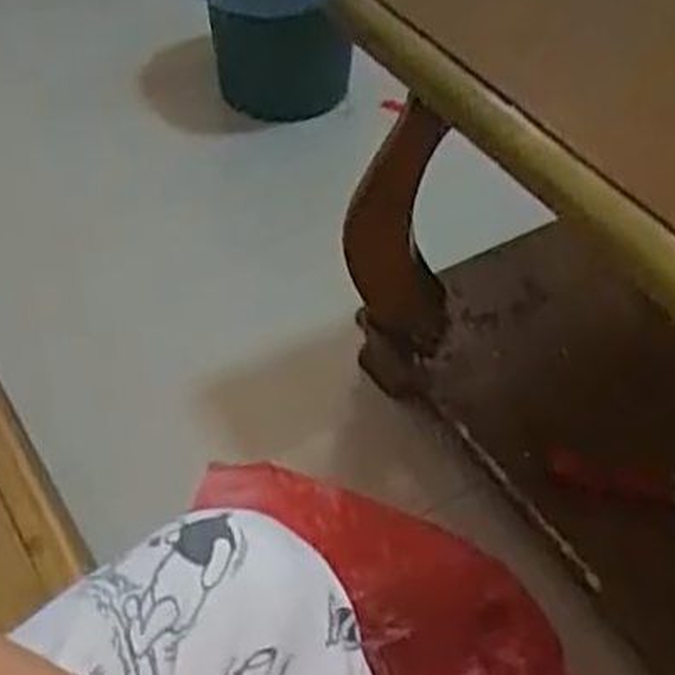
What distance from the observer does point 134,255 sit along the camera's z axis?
4.563 ft

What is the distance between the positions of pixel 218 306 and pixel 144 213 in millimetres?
169

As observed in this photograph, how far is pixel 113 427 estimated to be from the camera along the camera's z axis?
5.123 ft

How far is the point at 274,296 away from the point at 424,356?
15.15 inches

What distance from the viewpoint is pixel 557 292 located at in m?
1.030

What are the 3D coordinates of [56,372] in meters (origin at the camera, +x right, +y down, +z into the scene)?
(-0.430, 0.053, 1.499)

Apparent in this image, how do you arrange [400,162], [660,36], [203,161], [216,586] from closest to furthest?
[216,586], [400,162], [660,36], [203,161]

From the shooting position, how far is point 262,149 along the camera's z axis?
1.253m

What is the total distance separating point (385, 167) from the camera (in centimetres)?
89.4

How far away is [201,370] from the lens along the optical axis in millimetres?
1476

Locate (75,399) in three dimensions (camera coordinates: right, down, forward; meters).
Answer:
(-0.407, 0.095, 1.520)

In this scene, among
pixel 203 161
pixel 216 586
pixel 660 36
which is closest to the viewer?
pixel 216 586

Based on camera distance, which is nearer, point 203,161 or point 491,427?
point 491,427

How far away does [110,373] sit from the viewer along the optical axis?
1.528m

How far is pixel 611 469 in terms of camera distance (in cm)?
101.0

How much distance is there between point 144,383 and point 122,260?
23.1cm

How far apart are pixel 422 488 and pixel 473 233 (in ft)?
1.524

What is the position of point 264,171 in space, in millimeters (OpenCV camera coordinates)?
(-94, -212, 1260)

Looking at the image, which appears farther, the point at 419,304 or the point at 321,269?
the point at 321,269

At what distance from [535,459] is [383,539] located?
0.356 metres

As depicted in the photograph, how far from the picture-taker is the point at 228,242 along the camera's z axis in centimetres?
133.2

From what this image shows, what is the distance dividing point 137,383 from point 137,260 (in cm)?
23.0

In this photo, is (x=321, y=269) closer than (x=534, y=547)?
No
